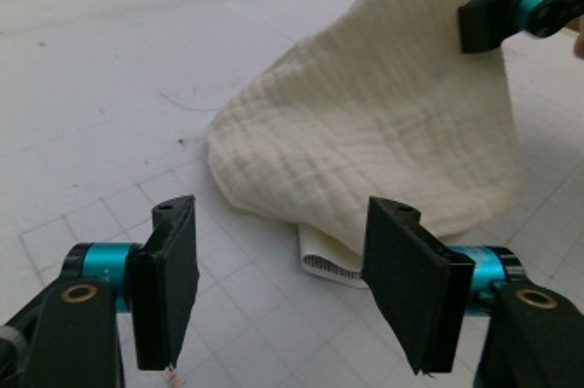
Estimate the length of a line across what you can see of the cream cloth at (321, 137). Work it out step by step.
Actual size ≈ 15.1 cm
Opposite edges: (209, 165), (507, 92)
Size in pixels = √((507 - 209)² + (165 - 92)²) = 307 px
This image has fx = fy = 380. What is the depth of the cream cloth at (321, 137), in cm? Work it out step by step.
Depth = focal length · actual size / size in pixels = 380 · 15.1 / 307 = 18.7 cm
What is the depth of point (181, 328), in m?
0.08
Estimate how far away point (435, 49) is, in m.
0.18
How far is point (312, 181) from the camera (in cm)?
17.1
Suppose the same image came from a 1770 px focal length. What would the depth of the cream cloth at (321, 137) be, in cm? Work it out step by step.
Depth = focal length · actual size / size in pixels = 1770 · 15.1 / 307 = 87.1 cm
